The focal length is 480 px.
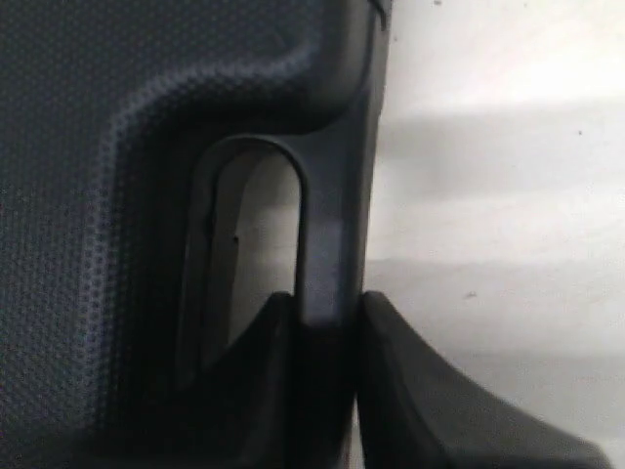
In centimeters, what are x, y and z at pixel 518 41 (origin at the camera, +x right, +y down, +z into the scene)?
(6.0, -5.0, 14.1)

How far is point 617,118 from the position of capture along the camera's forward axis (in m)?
0.135

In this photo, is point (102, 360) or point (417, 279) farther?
point (417, 279)

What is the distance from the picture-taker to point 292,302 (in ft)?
0.353

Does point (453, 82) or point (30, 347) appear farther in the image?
point (453, 82)

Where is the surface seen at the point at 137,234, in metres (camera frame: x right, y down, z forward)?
(-0.037, 0.004, 0.103)

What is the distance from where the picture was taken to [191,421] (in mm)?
62

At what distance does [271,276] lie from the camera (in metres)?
0.168

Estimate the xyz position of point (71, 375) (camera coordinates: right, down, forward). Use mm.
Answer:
(-50, 33, 101)

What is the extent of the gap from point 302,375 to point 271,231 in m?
0.065

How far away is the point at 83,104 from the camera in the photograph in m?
0.098

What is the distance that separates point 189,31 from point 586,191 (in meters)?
0.115

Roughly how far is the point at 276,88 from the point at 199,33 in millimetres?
18

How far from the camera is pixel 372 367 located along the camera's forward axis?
9.0cm

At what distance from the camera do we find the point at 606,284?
140 mm

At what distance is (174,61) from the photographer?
0.312 ft

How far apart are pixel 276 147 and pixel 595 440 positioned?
0.129 metres

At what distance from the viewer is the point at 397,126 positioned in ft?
0.505

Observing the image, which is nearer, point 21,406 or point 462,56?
point 21,406

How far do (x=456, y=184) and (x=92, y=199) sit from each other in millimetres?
103
